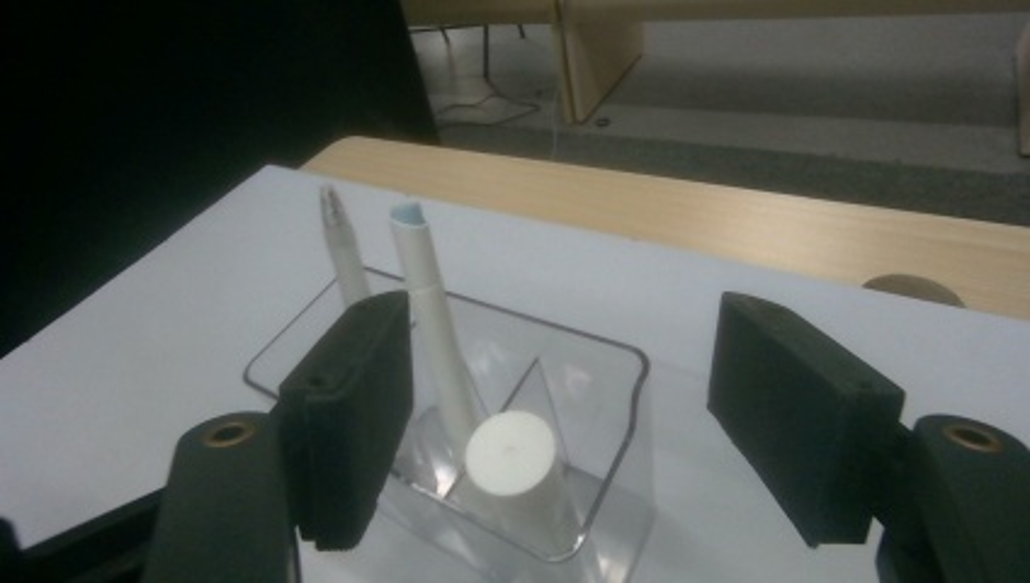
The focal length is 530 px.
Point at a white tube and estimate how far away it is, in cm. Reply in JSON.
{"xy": [513, 465], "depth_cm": 15.0}
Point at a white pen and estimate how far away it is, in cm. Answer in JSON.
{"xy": [341, 241], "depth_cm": 19.9}
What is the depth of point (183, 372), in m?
0.34
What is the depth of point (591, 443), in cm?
24.6
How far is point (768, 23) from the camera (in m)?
2.09
